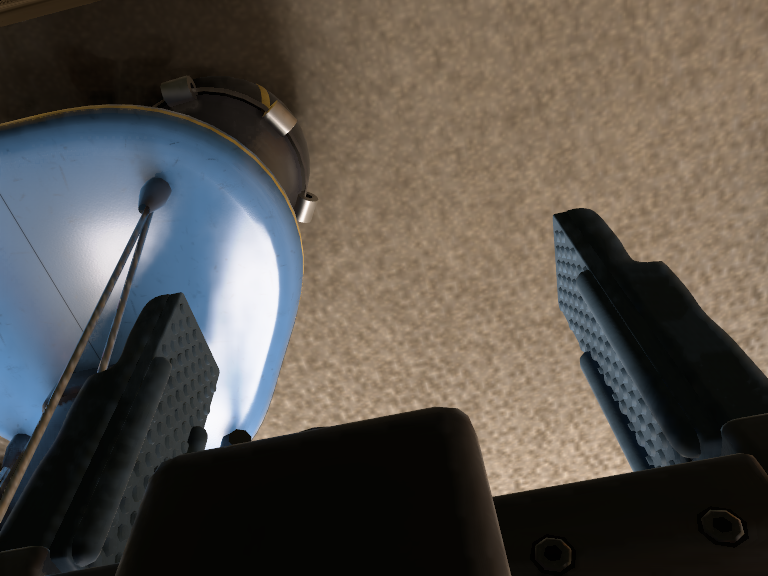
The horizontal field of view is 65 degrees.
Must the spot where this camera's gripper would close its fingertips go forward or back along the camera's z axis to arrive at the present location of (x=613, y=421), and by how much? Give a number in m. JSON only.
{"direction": "back", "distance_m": 0.038}

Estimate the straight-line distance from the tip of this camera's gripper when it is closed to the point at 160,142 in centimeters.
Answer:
52.6

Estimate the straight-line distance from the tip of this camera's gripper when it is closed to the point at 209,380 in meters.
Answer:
0.05

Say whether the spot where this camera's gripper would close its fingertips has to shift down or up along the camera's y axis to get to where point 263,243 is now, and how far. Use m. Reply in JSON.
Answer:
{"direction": "up", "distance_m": 0.053}

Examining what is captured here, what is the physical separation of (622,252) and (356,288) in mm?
908

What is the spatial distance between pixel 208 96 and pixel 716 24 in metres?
0.69

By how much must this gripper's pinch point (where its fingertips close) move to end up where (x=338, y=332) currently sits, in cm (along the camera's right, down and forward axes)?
(-8.0, 7.8, 92.0)

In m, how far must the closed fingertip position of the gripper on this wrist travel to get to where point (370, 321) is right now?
0.91

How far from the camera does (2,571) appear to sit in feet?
0.29

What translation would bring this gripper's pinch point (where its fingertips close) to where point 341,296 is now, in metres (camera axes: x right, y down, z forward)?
(-0.071, 0.012, 0.879)

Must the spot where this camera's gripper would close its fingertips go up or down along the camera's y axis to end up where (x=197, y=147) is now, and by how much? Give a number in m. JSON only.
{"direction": "up", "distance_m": 0.147}

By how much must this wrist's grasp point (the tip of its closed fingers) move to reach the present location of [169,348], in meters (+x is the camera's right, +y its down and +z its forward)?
(-0.047, 0.011, -0.020)

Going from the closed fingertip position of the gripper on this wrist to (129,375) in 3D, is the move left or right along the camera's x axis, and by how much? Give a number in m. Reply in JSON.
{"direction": "left", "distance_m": 0.051}

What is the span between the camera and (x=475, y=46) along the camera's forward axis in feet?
2.72

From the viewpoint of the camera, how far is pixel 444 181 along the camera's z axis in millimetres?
933

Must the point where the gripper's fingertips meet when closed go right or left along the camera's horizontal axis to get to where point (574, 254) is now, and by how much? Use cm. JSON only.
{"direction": "right", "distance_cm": 4.5}

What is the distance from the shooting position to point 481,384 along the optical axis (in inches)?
45.69

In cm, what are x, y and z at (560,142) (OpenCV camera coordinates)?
(26.8, -22.1, 90.8)

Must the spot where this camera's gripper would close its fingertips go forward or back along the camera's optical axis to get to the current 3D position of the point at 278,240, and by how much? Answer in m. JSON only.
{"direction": "forward", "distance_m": 0.517}
